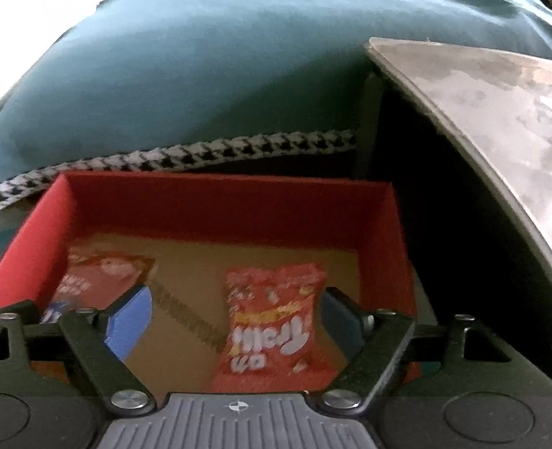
The z-distance from the camera to the point at 70,36 is 11.9in.
Measured from the camera, the point at 184,7 is 12.8in away.
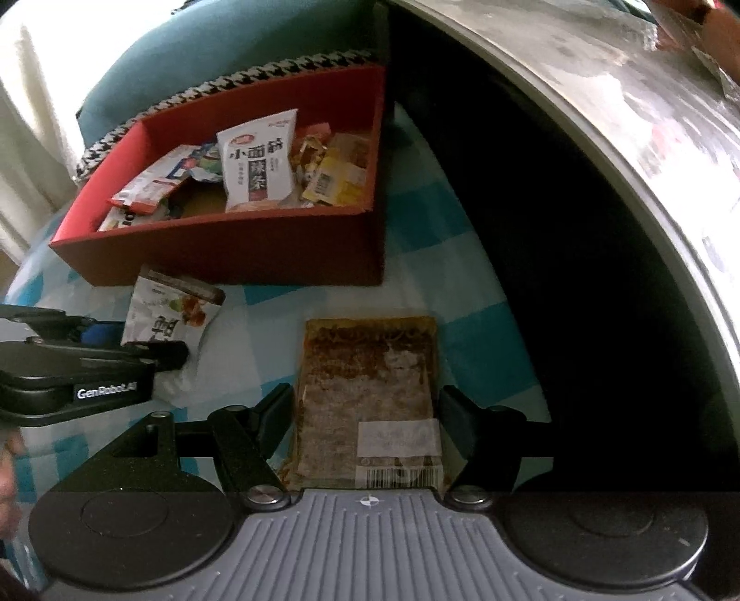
The z-distance from the camera to the point at 109,180 is 10.2in.
Measured from the camera, the point at 481,56 is 4.1in away.
